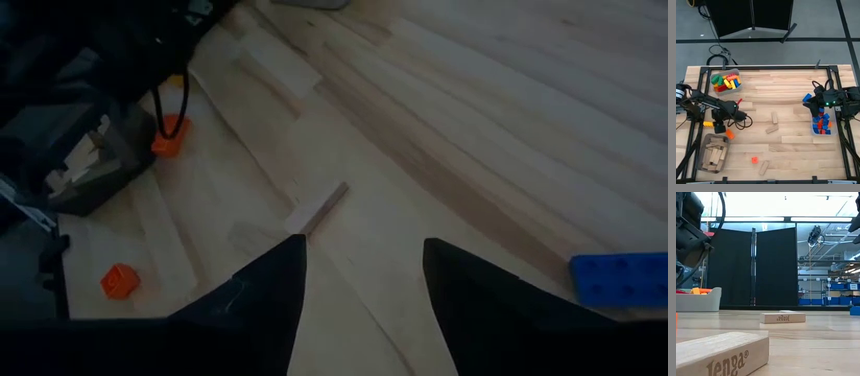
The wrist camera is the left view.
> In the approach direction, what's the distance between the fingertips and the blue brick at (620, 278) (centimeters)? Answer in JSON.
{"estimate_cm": 8.6}
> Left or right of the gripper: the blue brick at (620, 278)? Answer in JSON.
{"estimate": "right"}
